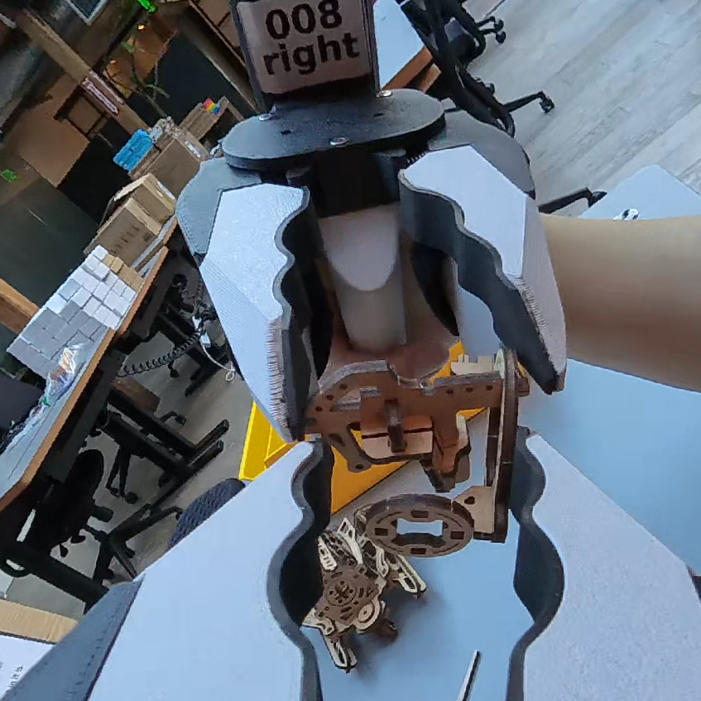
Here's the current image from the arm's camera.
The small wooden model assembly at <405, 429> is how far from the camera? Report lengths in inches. The camera is 5.4 inches from the small wooden model assembly at <405, 429>.
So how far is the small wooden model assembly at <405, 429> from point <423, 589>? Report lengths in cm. That's roughly 38.6 centimetres.
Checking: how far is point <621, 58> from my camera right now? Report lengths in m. Its depth is about 3.257 metres.
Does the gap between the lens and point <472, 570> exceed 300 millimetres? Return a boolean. True
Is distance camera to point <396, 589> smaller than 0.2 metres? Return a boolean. False
